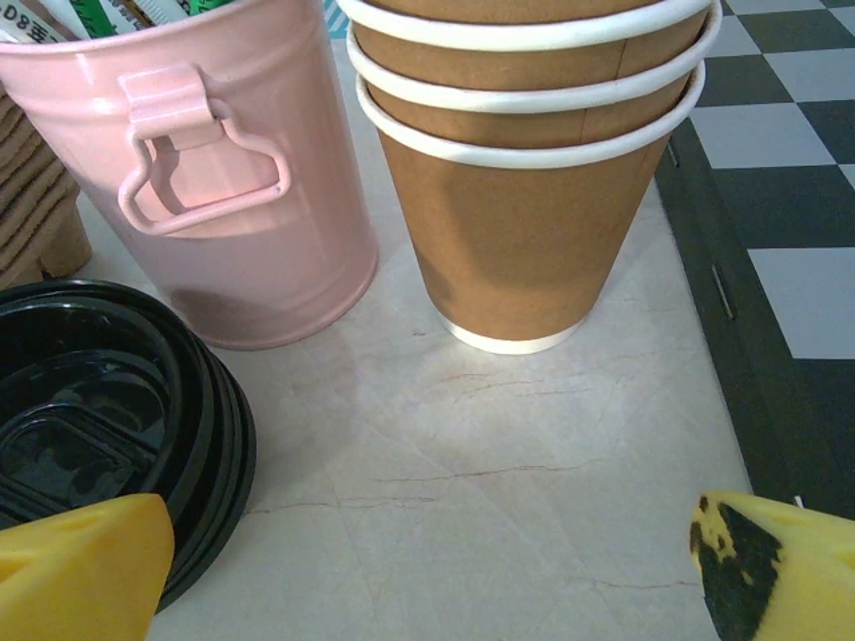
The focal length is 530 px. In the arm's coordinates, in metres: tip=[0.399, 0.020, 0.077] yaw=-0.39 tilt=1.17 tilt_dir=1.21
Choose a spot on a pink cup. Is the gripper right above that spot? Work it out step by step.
Pink cup: at (201, 127)
Where the gripper would land: (447, 605)
Error right in the picture ≈ -0.054 m
Error up in the picture ≈ 0.088 m
Picture right, in the arm's axes = (cos(yaw), sin(yaw)) = (cos(-0.39), sin(-0.39)) = (0.925, -0.380)
Picture up, in the arm's axes = (-sin(yaw), cos(yaw)) = (0.380, 0.925)
Move = error right × picture right + error up × picture up = -0.054 × (0.925, -0.380) + 0.088 × (0.380, 0.925) = (-0.017, 0.102) m
Target = tip + move = (0.399, 0.020) + (-0.017, 0.102) = (0.382, 0.122) m
Distance to move = √((-0.017)² + 0.102²) = 0.103 m
Lined up (within 0.02 m)? 0.103 ≥ 0.02, so no
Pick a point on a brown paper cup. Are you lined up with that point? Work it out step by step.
Brown paper cup: at (597, 63)
Where the gripper would land: (447, 605)
Error right in the picture ≈ 0.036 m
Error up in the picture ≈ 0.069 m
Picture right, in the arm's axes = (cos(yaw), sin(yaw)) = (cos(-0.39), sin(-0.39)) = (0.925, -0.380)
Picture up, in the arm's axes = (-sin(yaw), cos(yaw)) = (0.380, 0.925)
Move = error right × picture right + error up × picture up = 0.036 × (0.925, -0.380) + 0.069 × (0.380, 0.925) = (0.060, 0.050) m
Target = tip + move = (0.399, 0.020) + (0.060, 0.050) = (0.459, 0.070) m
Distance to move = √(0.060² + 0.050²) = 0.078 m
Lined up (within 0.02 m)? 0.078 ≥ 0.02, so no
